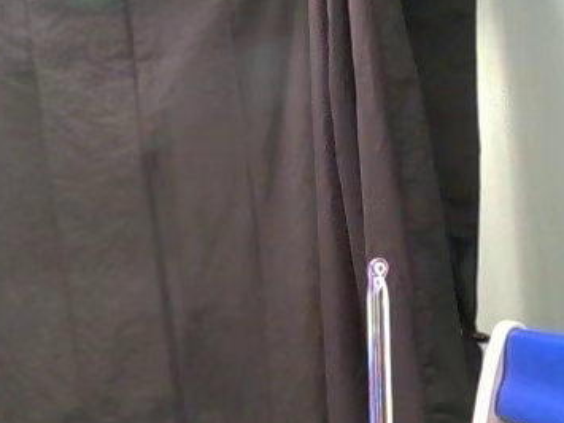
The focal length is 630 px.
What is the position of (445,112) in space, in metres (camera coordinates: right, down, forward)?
(0.311, -0.188, 1.177)

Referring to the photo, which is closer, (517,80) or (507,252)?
(517,80)

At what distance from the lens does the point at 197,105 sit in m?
1.227

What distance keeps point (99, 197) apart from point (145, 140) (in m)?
0.138

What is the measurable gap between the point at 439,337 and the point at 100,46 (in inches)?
33.29

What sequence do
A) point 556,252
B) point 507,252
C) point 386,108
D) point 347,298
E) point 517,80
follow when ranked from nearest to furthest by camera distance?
1. point 386,108
2. point 347,298
3. point 556,252
4. point 517,80
5. point 507,252

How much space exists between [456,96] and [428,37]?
127mm

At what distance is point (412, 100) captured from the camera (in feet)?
3.048

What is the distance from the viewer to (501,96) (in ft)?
4.022

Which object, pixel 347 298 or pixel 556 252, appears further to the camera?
pixel 556 252

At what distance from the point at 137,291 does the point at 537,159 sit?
78.0 cm

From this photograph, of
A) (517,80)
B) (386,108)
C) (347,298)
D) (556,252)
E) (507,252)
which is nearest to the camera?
(386,108)

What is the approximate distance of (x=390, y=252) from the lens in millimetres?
867

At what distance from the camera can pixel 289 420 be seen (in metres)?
1.127

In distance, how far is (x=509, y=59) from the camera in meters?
1.191

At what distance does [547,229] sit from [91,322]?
85.8cm

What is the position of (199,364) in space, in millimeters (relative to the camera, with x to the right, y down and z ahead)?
(-153, 287, 1174)

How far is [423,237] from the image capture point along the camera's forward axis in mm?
887

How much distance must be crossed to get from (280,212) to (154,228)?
23.9 cm

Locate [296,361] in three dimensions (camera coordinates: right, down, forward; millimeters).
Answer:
(27, 274, 1131)

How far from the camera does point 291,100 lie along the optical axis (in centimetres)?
120.4

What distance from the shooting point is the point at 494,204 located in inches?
50.42

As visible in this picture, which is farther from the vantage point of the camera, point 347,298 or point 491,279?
point 491,279
